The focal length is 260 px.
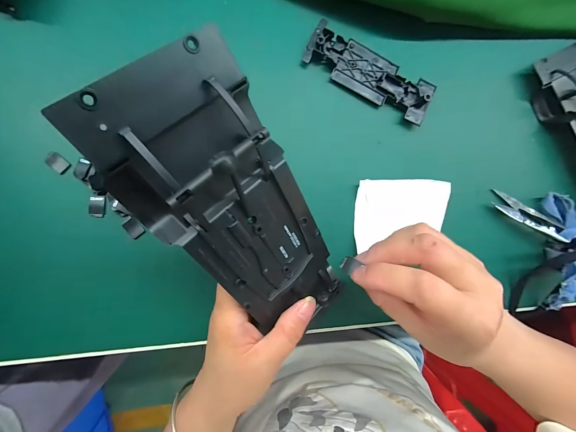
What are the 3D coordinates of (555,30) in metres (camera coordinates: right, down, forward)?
(0.286, -0.199, 0.276)

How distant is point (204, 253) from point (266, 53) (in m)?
0.204

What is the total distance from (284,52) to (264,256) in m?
0.194

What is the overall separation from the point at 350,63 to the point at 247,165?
161mm

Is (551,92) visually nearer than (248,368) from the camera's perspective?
No

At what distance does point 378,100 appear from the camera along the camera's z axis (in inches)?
9.14

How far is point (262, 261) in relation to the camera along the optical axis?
0.149 m

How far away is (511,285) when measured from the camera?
0.811 ft

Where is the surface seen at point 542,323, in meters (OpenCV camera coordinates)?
(0.720, 0.305, 0.731)

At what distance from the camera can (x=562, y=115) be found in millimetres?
247

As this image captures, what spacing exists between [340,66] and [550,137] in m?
0.220

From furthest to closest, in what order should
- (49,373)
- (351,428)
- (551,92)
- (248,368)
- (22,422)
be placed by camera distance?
(49,373) → (22,422) → (551,92) → (351,428) → (248,368)

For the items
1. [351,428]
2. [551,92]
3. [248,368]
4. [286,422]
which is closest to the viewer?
[248,368]

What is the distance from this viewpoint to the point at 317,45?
0.221 m

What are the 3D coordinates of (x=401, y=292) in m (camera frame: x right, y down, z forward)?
(0.057, 0.038, 0.129)

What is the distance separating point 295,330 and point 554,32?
1.339 ft

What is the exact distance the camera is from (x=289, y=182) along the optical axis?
144 millimetres

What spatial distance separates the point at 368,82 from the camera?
230 millimetres

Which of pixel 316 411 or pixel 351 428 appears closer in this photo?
pixel 351 428

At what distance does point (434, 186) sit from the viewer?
23.3 centimetres

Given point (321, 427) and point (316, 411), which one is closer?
point (321, 427)

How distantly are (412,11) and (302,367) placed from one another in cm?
38.4

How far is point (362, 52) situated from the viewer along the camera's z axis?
23.1 cm
